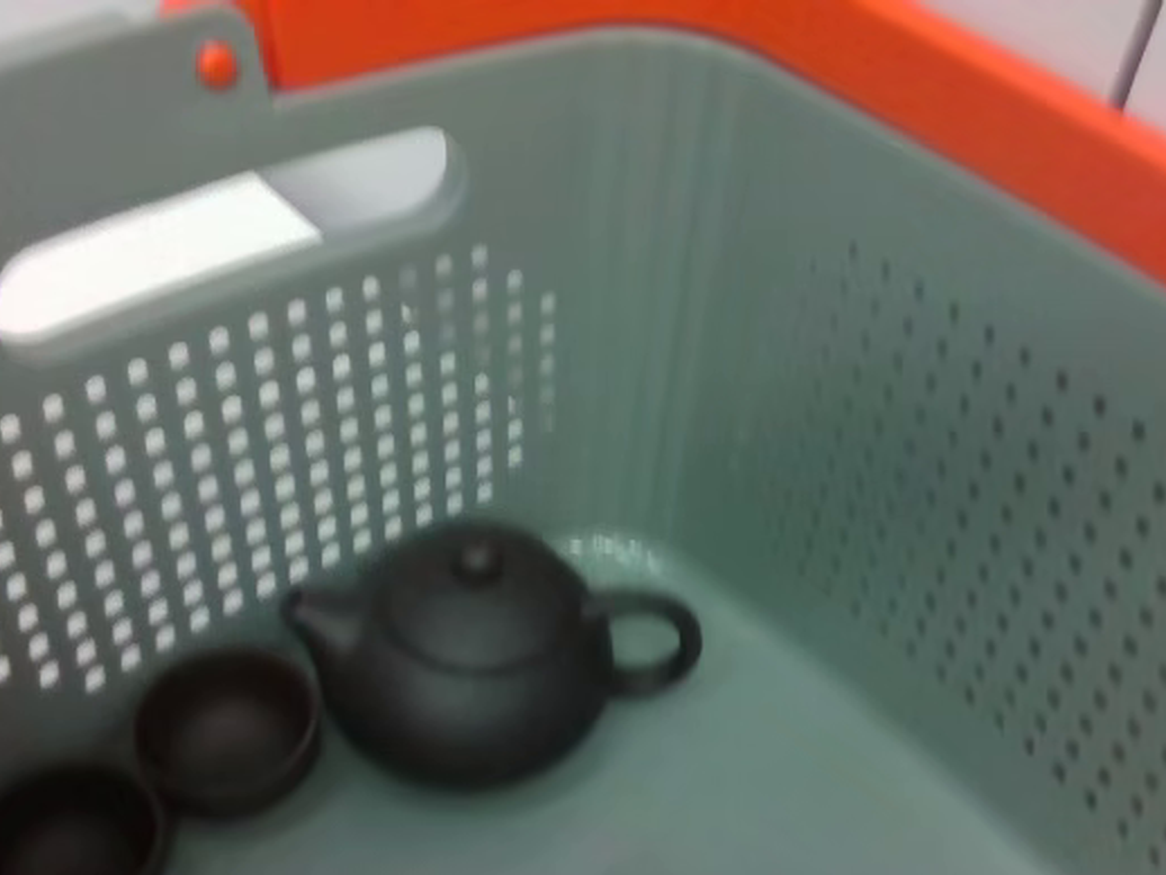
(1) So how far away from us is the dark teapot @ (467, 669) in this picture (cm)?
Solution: It's about 35.5 cm away.
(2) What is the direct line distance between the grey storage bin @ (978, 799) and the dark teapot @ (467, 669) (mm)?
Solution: Estimated: 156 mm.
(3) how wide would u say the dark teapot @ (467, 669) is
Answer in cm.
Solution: Best guess: 8.5 cm.
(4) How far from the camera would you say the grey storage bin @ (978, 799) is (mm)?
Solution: Maybe 399 mm.
